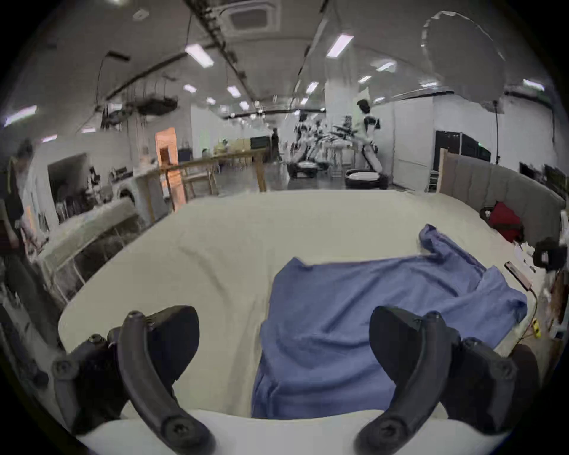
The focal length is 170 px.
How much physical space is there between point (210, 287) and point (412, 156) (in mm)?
3435

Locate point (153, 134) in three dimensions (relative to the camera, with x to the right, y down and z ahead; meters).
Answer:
(-5.643, -4.021, 5.026)

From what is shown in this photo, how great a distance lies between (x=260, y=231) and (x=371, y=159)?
2479mm

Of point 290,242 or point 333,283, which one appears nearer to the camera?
point 333,283

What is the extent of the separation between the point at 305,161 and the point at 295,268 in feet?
12.382

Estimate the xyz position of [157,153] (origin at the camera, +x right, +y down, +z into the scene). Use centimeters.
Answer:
(-549.4, -321.6, 542.3)

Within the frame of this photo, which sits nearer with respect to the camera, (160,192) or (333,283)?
(333,283)

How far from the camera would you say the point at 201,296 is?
1.080 ft

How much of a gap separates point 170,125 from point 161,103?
1.197 meters

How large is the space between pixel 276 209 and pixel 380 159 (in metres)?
3.563

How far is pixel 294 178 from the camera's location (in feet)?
12.415

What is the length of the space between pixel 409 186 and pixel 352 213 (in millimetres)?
2830

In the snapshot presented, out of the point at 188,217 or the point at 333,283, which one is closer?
the point at 333,283

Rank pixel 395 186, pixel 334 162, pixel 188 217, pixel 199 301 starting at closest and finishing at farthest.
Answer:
pixel 199 301 → pixel 188 217 → pixel 395 186 → pixel 334 162

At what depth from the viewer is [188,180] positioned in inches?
102.21

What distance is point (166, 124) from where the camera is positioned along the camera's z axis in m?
4.939

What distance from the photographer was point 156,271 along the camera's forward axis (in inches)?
16.00

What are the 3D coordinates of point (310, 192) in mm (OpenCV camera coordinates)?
(157, -221, 1026)

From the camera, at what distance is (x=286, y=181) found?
12.240 ft

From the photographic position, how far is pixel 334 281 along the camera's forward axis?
1.134 feet

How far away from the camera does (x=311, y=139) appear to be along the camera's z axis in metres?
3.370

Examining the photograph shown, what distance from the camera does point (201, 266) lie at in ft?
1.393

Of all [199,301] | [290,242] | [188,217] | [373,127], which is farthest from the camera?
[373,127]
